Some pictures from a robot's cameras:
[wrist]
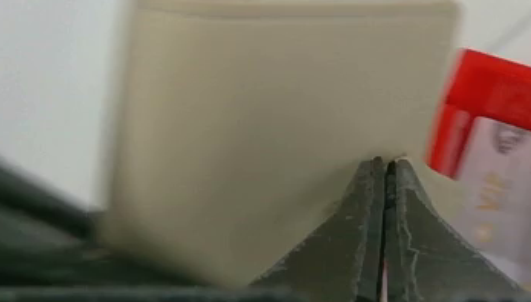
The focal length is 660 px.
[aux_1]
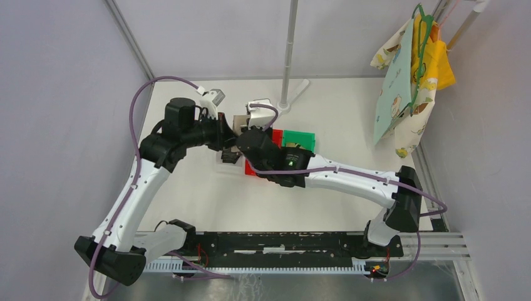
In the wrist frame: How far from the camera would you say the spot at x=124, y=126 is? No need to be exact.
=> 127mm
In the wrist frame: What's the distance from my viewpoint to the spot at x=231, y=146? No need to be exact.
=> 132mm
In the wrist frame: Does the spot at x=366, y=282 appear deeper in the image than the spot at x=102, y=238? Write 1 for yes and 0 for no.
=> 0
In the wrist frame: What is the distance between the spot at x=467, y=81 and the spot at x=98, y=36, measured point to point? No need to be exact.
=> 313mm
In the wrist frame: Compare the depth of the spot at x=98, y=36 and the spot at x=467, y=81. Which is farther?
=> The spot at x=98, y=36
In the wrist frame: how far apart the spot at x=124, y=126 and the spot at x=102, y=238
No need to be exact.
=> 24mm
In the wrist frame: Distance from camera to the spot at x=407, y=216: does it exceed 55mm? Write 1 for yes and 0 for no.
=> 1
